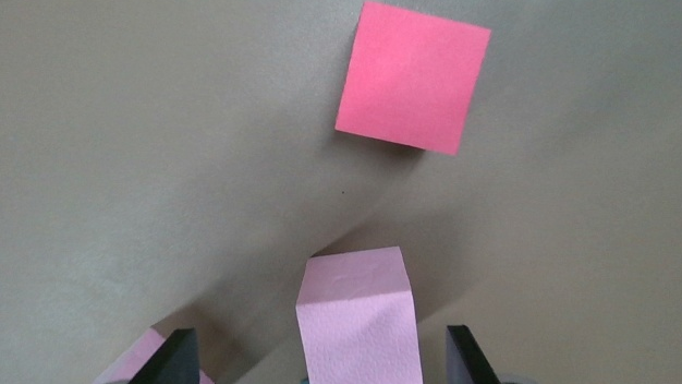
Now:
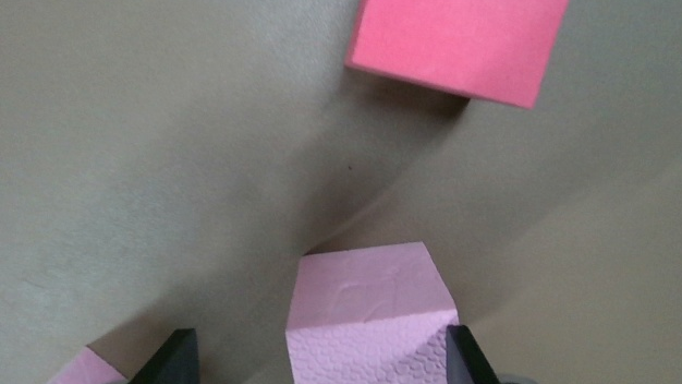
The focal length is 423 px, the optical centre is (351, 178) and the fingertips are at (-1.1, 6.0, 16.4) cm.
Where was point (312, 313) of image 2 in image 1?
[314, 294]
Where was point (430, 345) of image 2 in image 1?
[395, 315]
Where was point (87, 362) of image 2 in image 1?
[152, 339]
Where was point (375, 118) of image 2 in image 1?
[360, 157]
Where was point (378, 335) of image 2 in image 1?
[358, 308]
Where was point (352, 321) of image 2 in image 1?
[340, 299]
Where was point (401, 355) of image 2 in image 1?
[374, 322]
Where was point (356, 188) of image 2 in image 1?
[348, 207]
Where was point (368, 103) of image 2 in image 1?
[355, 146]
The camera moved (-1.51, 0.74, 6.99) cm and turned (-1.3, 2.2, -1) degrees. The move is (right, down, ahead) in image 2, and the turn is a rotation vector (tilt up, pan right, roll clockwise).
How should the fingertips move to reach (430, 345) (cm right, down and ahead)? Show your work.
Same point in image 1: (395, 315)
Lens distortion: small
Without the rotation = (395, 315) rotated by (1.3, -2.2, 1) degrees = (376, 305)
Shift in x = 376 − 430 = -54 px
Pixels from centre = 376 − 351 = 25 px
Depth = (focal length × move right − pixels from centre × move ahead) / shift = (423 × (-1.51) − 25 × 6.99) / (-54) = (-638.73 − 174.75) / (-54) = -813.48 / (-54) = 15.1 cm
Right of the camera = (x − centre x) × depth / focal length = (430 − 351) × 15.1 / 423 = 2.8 cm
Down from the camera = (y − centre y) × depth / focal length = (345 − 178) × 15.1 / 423 = 6.0 cm
From the fingertips = (right, down, depth) − fingertips = (2.8, 6.0, 15.1) − (-1.1, 6.0, 16.4) = (3.9, 0.0, -1.3) cm
Would closing now pinch that exact spot? maybe
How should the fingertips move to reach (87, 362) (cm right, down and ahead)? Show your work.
Same point in image 1: (152, 339)
Lens distortion: small
Without the rotation = (152, 339) rotated by (1.3, -2.2, 1) degrees = (131, 327)
Shift in x = 131 − 87 = 44 px
Pixels from centre = 131 − 351 = -220 px
Depth = (focal length × move right − pixels from centre × move ahead) / shift = (423 × (-1.51) − (-220) × 6.99) / 44 = (-638.73 − (-1537.8)) / 44 = 899.07 / 44 = 20.4 cm
Right of the camera = (x − centre x) × depth / focal length = (87 − 351) × 20.4 / 423 = -12.7 cm
Down from the camera = (y − centre y) × depth / focal length = (362 − 178) × 20.4 / 423 = 8.9 cm
From the fingertips = (right, down, depth) − fingertips = (-12.7, 8.9, 20.4) − (-1.1, 6.0, 16.4) = (-11.6, 2.9, 4.0) cm
Would closing now pinch that exact spot? no
